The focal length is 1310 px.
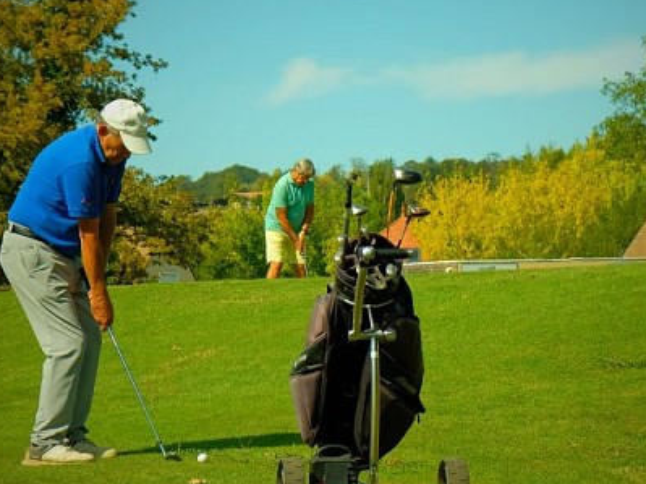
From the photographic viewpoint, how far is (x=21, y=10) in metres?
43.7

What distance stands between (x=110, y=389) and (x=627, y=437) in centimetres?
699

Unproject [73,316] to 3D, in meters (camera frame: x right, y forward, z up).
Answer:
(-1.98, 10.54, -0.59)

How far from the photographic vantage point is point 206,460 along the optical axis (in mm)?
10296

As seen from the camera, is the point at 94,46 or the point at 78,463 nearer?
the point at 78,463

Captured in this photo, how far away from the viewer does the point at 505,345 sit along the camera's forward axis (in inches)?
639

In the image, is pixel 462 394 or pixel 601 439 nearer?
pixel 601 439

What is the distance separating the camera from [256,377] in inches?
625

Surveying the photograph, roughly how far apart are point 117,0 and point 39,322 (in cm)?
3380

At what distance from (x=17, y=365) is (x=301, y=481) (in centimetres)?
1208

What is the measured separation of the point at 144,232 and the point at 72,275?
33110mm

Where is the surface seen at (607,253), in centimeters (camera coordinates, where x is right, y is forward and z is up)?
(1649, 7558, -66)

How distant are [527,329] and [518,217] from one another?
197 ft

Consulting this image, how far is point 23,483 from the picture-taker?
910cm

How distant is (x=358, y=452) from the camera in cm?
768

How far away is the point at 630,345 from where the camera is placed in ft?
51.3

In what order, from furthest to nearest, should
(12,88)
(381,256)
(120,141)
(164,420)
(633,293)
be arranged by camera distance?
(12,88) > (633,293) > (164,420) > (120,141) > (381,256)

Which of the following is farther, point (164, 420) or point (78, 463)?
point (164, 420)

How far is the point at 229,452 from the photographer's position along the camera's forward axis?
10.9m

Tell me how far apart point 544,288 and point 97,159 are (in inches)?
376

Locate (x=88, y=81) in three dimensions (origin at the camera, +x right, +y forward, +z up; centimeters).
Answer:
(-768, 4320, 525)

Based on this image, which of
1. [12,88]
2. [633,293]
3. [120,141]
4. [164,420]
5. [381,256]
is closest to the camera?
[381,256]

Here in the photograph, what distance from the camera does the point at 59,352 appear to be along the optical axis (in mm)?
10439
